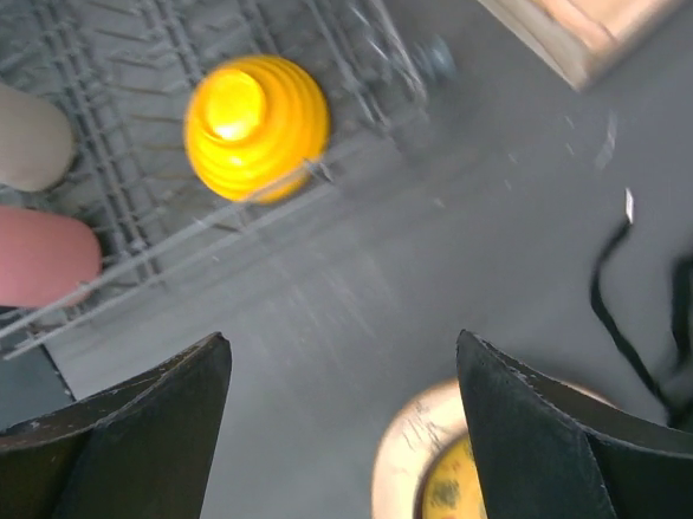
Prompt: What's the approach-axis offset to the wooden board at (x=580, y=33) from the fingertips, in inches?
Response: Approximately 9.4 inches.

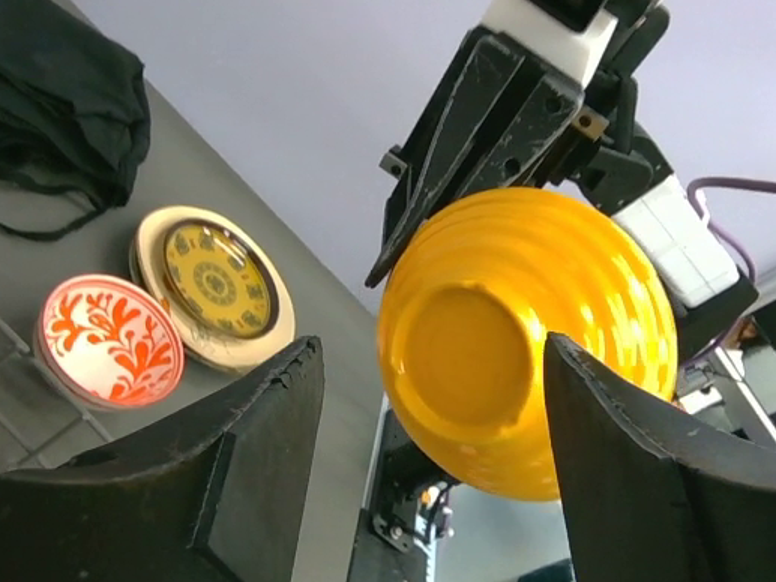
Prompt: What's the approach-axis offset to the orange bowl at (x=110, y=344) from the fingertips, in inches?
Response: Approximately 7.3 inches.

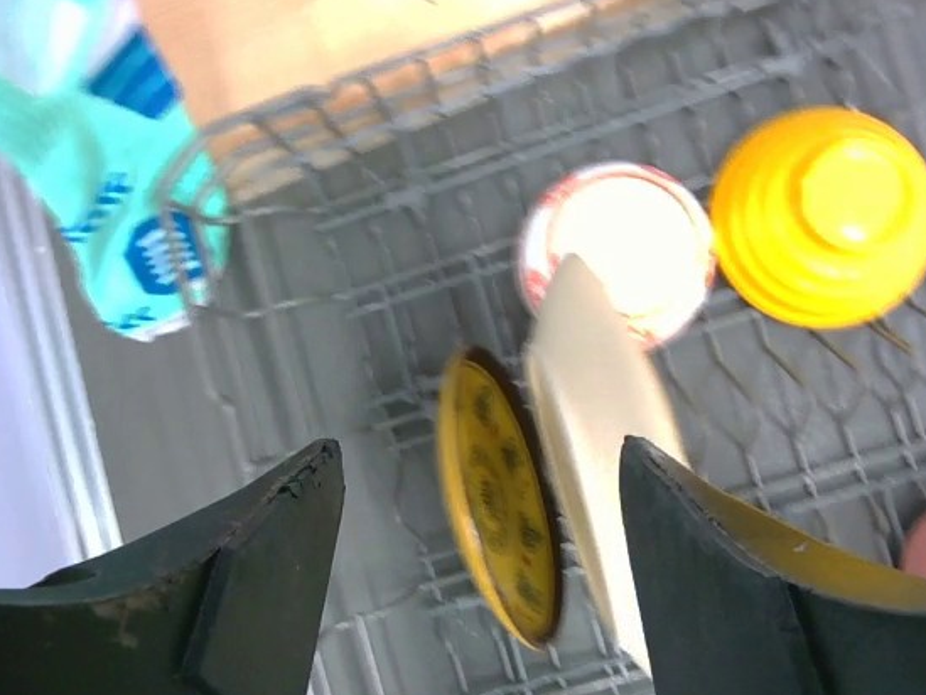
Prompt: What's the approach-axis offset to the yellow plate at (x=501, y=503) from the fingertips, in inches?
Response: Approximately 3.5 inches.

